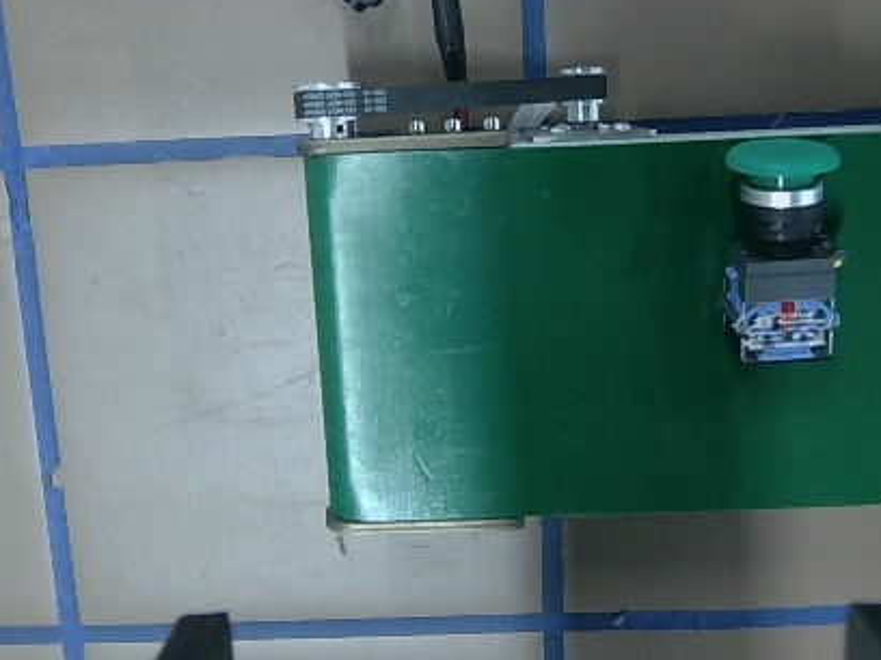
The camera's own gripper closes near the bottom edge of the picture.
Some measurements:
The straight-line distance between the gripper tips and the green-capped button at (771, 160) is 0.243 m.
